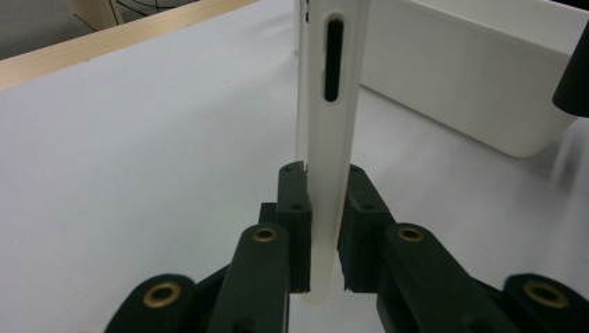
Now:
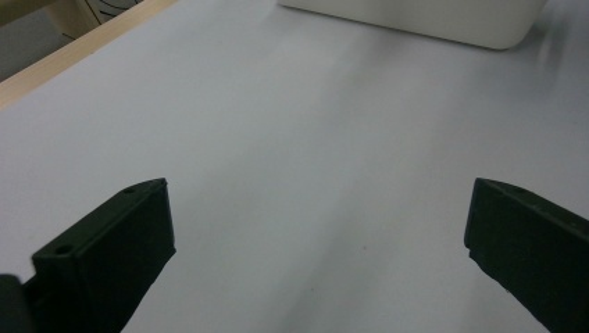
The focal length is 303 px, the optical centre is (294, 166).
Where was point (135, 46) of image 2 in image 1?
[136, 63]
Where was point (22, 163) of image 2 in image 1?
out of view
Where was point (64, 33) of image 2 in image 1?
[76, 14]
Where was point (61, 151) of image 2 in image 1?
[16, 171]
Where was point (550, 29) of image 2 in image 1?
[562, 144]
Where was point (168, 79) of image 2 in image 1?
[162, 110]
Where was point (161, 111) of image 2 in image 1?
[144, 146]
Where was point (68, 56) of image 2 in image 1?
[62, 54]
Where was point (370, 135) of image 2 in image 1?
hidden
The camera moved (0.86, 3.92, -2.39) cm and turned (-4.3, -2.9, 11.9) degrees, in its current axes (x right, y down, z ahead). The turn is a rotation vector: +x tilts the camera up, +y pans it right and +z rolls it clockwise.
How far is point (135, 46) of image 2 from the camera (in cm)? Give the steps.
In image 1: (136, 63)
Lens distortion: small
With the camera's turn undone = (136, 63) rotated by (4.3, 2.9, -11.9) degrees = (131, 74)
Parallax in y = 74 − 46 = 28 px
Pixels from centre = 74 − 166 = -92 px
Depth = (focal length × move down − pixels from centre × move ahead) ÷ parallax = (303 × 3.92 − (-92) × (-2.39)) ÷ 28 = (1187.76 − 219.88) ÷ 28 = 967.88 ÷ 28 = 34.6 cm
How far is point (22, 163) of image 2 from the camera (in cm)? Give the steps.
In image 1: out of view, so can't triangulate
Depth by eye ≈ 24.5 cm
